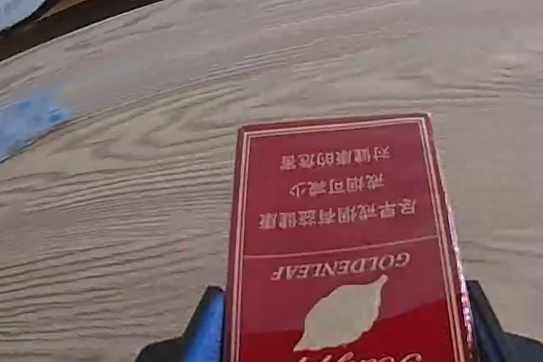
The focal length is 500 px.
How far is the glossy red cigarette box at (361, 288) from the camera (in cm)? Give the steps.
Actual size ≈ 5.4 cm
Endpoints: (225, 299), (464, 281)
Size in pixels = √((464 − 225)² + (299 − 281)²) = 240 px
Distance = focal length × actual size / size in pixels = 500 × 5.4 / 240 = 11.2 cm
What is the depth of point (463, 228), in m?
0.244
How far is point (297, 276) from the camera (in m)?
0.110
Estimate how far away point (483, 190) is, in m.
0.256
